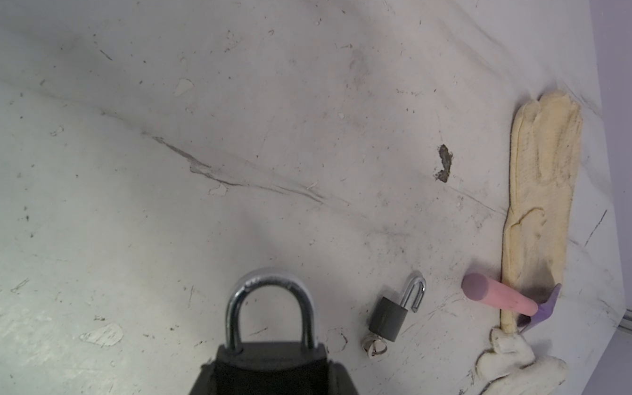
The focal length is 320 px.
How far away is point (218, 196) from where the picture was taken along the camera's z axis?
0.181 m

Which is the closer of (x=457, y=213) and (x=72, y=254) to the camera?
(x=72, y=254)

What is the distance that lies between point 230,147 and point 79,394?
148 millimetres

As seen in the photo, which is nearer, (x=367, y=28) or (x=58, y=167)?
(x=58, y=167)

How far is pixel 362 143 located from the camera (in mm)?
239

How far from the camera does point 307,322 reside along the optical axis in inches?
3.84

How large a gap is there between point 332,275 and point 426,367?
0.166m

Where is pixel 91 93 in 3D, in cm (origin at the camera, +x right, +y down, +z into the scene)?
(-10.6, -4.6, 13.8)

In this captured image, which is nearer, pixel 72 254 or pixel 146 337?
pixel 72 254

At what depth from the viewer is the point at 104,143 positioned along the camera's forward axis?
0.470 ft

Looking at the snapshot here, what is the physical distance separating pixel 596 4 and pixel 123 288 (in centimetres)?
55.0

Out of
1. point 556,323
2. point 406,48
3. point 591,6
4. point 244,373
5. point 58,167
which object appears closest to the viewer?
point 244,373

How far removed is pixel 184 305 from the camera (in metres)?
0.177

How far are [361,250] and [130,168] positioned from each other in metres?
0.173

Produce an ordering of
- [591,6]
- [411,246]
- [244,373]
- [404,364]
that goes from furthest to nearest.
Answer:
[591,6]
[404,364]
[411,246]
[244,373]

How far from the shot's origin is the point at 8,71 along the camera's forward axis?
0.119 metres

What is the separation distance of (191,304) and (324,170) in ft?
0.386

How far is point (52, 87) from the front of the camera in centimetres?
12.9

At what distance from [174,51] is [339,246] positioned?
161 mm

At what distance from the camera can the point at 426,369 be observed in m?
0.330

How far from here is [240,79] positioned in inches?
7.05

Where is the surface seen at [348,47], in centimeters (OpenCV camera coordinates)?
(2.0, -9.3, 22.0)

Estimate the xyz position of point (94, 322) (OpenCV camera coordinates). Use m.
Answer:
(-0.115, 0.061, 0.150)
